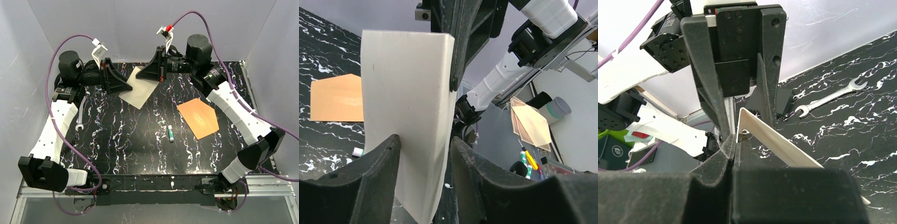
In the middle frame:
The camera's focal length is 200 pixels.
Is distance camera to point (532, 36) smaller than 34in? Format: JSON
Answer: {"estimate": true}
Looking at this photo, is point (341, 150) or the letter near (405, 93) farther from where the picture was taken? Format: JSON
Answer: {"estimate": "point (341, 150)"}
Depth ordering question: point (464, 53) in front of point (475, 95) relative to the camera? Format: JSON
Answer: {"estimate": true}
